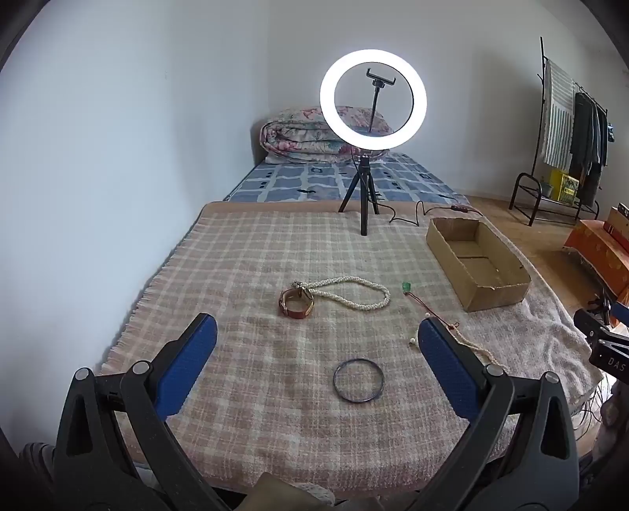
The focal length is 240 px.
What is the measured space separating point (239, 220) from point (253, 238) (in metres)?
0.115

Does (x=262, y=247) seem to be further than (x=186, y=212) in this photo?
No

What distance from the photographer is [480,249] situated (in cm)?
53.7

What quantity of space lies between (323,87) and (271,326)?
1.673 ft

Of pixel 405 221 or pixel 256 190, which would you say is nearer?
pixel 405 221

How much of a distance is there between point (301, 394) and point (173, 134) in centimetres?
64.5

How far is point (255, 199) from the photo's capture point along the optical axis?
86.0 cm

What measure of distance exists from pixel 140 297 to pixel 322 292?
0.393 metres

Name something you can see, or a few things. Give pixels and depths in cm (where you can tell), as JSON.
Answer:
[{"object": "green pendant", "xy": [407, 286], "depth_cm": 44.4}, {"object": "white pearl necklace", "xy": [350, 293]}, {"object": "empty cardboard box", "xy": [493, 295], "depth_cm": 34.6}, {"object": "black tripod", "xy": [364, 189], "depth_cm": 60.9}, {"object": "brown leather bracelet", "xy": [297, 303]}, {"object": "dark thin bangle", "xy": [358, 379]}]

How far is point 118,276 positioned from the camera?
0.353 m

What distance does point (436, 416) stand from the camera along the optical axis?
0.757ft

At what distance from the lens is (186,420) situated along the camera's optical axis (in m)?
0.224

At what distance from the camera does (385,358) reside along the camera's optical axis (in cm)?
31.9

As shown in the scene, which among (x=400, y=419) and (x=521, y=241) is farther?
(x=521, y=241)

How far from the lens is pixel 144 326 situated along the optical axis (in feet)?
1.124

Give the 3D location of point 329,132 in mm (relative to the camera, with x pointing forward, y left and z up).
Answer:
(1231, -75, 640)

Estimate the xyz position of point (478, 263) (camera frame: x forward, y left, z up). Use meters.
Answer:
(0.488, -0.391, -0.038)

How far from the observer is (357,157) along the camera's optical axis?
131.1cm
